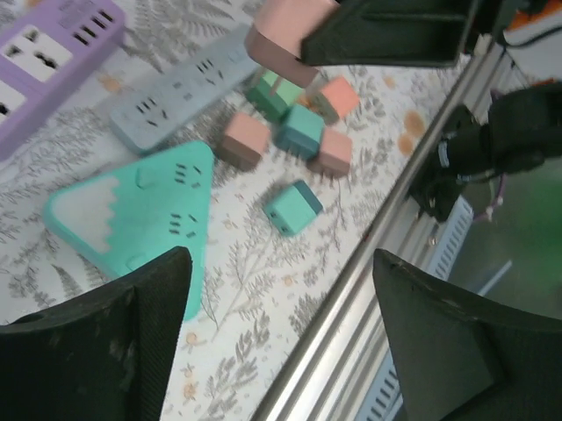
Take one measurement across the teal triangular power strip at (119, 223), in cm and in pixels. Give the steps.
Real size ≈ 11.4 cm
Endpoints: (43, 217), (206, 231)
Size in the image = √((206 - 43)² + (231 - 217)²) = 164 px
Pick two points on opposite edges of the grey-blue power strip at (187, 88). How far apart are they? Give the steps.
Real size ≈ 4.4 cm
Endpoints: (172, 68), (203, 109)
Size in the image = √((203 - 172)² + (109 - 68)²) = 51 px
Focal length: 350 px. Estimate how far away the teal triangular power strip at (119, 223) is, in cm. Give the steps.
Depth = focal length × real size / size in the image = 350 × 11.4 / 164 = 24.3 cm
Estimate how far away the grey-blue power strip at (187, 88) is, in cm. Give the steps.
Depth = focal length × real size / size in the image = 350 × 4.4 / 51 = 30.2 cm
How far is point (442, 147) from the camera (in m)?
0.467
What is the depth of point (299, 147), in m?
0.360
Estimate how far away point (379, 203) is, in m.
0.422
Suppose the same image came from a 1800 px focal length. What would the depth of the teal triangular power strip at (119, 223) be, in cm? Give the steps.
Depth = focal length × real size / size in the image = 1800 × 11.4 / 164 = 125.1 cm
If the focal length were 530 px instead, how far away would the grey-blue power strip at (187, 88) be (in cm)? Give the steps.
Depth = focal length × real size / size in the image = 530 × 4.4 / 51 = 45.7 cm
